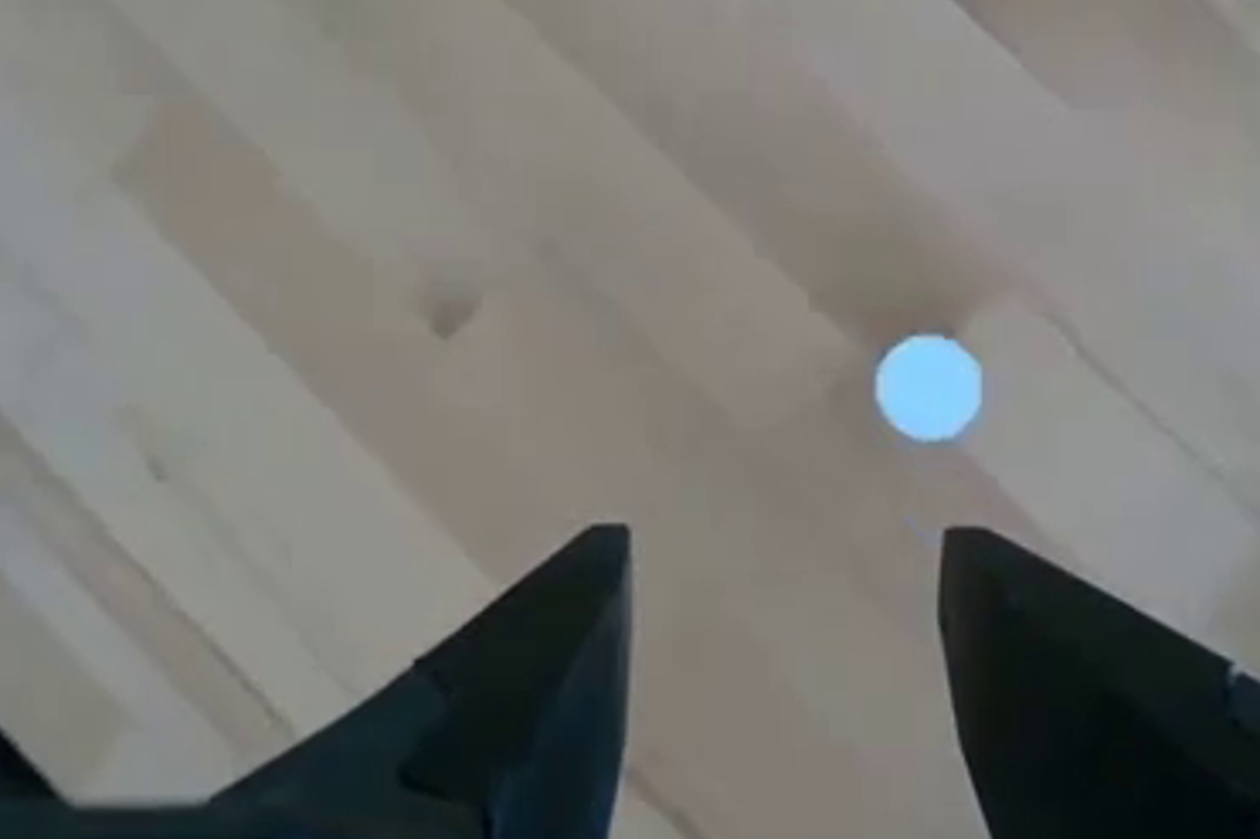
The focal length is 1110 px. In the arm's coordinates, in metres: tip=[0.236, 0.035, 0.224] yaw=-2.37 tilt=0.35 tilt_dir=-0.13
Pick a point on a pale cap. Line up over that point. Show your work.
Pale cap: pixel (928, 388)
Spot straight below the gripper: (888, 393)
Offset right in the image: about 0.009 m
Offset up in the image: about 0.001 m
Image right, in the arm's axes = (cos(yaw), sin(yaw)) = (cos(-2.37), sin(-2.37)) = (-0.717, -0.697)
Image up, in the arm's axes = (-sin(yaw), cos(yaw)) = (0.697, -0.717)
Move = offset right * image right + offset up * image up = 0.009 * (-0.717, -0.697) + 0.001 * (0.697, -0.717) = (-0.006, -0.007) m
Target = tip + move = (0.236, 0.035) + (-0.006, -0.007) = (0.230, 0.028) m
Length of the move = sqrt((-0.006)^2 + (-0.007)^2) = 0.009 m
Lined up to begin with (within 0.02 m)? 0.009 < 0.02, so yes
